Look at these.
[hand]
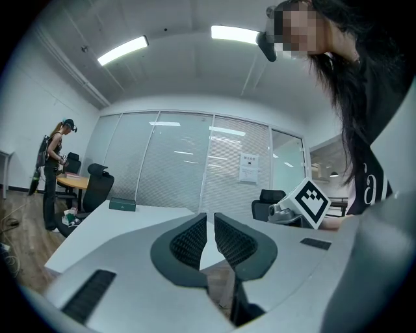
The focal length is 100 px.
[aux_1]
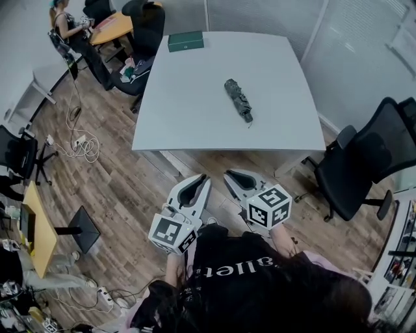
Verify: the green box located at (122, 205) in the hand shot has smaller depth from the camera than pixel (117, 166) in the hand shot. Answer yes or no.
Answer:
Yes
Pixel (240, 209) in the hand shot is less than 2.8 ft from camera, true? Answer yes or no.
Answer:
No
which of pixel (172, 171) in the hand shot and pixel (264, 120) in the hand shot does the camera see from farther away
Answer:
pixel (264, 120) in the hand shot
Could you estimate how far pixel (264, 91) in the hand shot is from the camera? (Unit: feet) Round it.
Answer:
6
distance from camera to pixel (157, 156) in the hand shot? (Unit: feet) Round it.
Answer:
5
